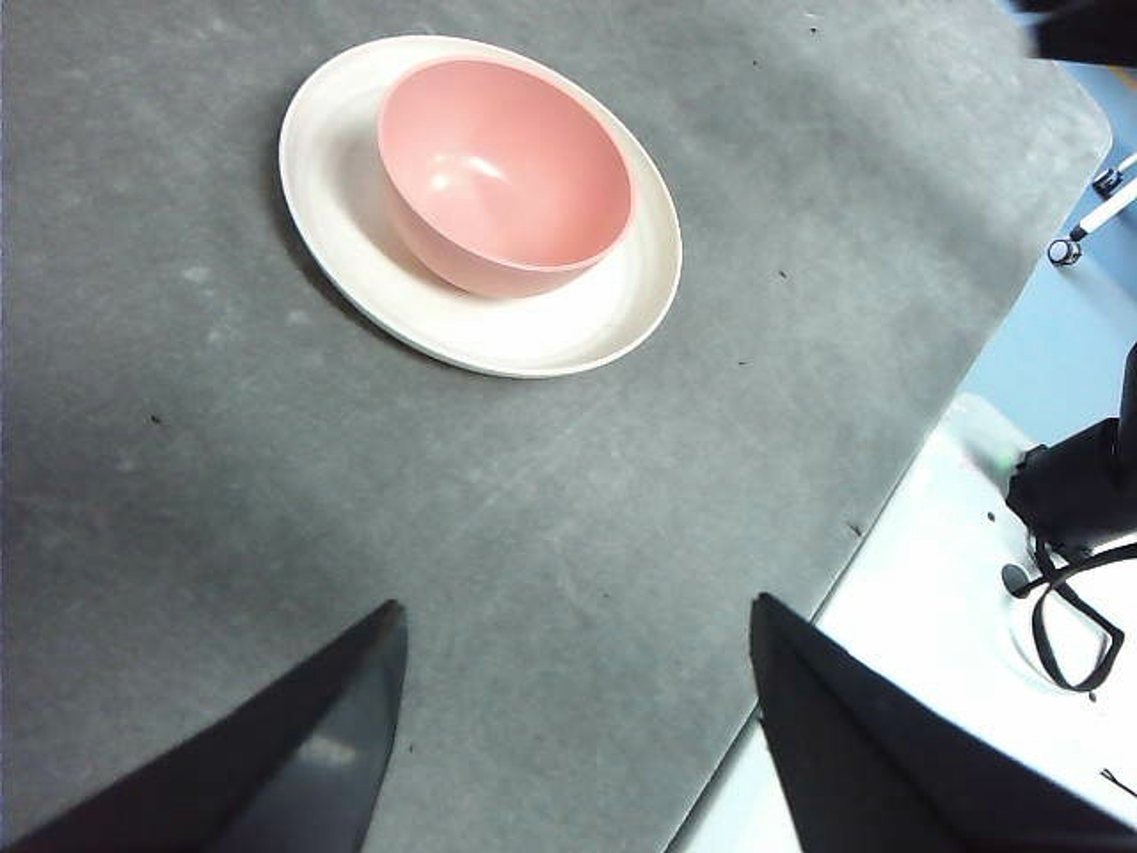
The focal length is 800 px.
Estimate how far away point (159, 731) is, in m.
0.27
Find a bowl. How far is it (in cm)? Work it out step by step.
Pixel: (507, 169)
Opposite edges: (484, 59), (530, 295)
Size in the image = √((530 − 484)² + (295 − 59)²) = 240 px
Actual size ≈ 11.6 cm
Distance from the camera = focal length × actual size ÷ size in the image = 800 × 11.6 ÷ 240 = 38.7 cm
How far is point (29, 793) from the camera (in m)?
0.24
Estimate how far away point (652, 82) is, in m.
0.52
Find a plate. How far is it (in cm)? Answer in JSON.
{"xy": [587, 320], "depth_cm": 40.2}
